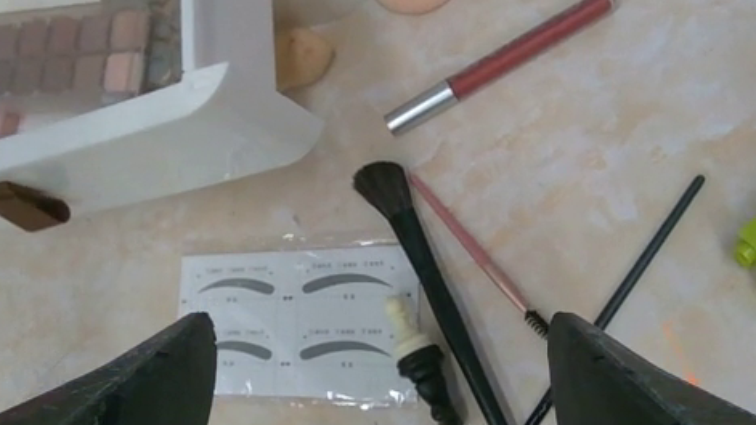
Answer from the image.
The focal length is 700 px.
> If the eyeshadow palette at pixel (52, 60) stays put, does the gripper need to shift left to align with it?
yes
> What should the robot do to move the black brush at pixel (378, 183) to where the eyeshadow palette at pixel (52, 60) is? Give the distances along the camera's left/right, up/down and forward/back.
164 mm to the left, 61 mm up, 23 mm back
